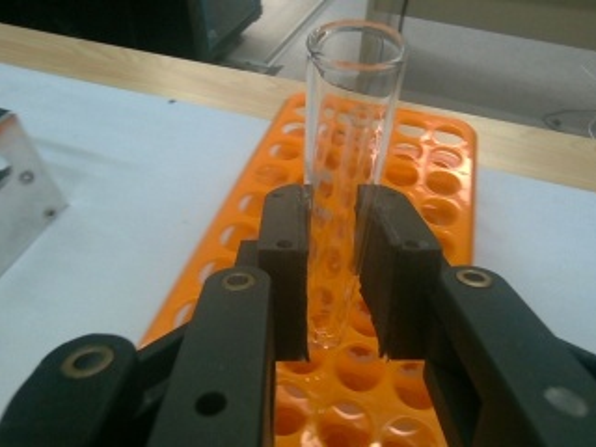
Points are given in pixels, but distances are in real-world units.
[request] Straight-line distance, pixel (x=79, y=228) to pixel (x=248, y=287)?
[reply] 9.1 in
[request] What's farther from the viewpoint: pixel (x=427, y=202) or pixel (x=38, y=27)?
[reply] pixel (x=38, y=27)
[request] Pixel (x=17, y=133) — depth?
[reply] 8.8 in
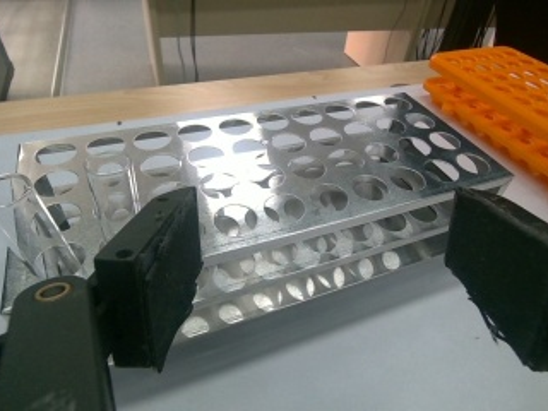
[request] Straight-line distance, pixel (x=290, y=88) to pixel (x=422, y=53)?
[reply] 61.3 in
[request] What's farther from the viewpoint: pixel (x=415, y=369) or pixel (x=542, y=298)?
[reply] pixel (x=415, y=369)
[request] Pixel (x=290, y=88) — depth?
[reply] 18.1 in
